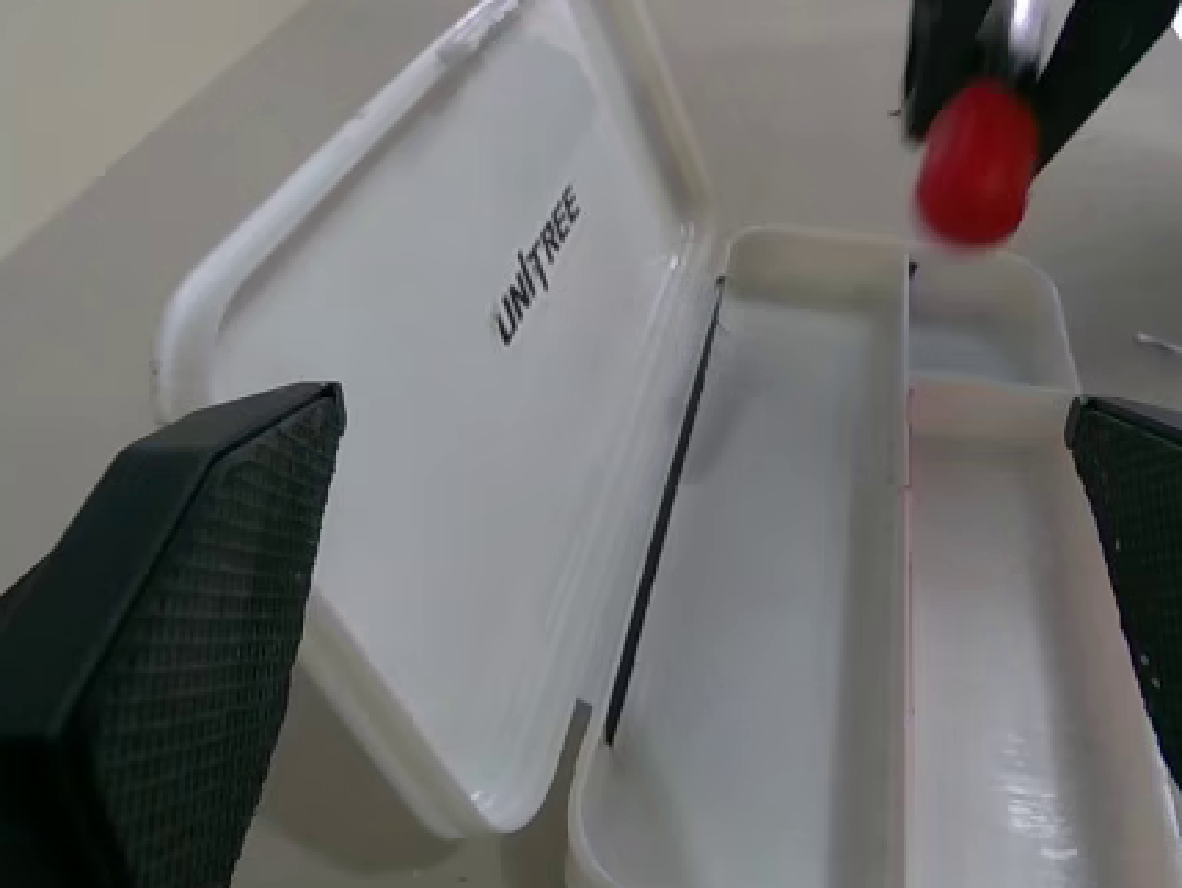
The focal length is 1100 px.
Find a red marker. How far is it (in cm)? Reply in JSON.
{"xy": [979, 161], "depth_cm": 19.7}
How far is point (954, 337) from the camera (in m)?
0.30
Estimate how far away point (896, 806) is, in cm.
18.8
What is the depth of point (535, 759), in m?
0.18
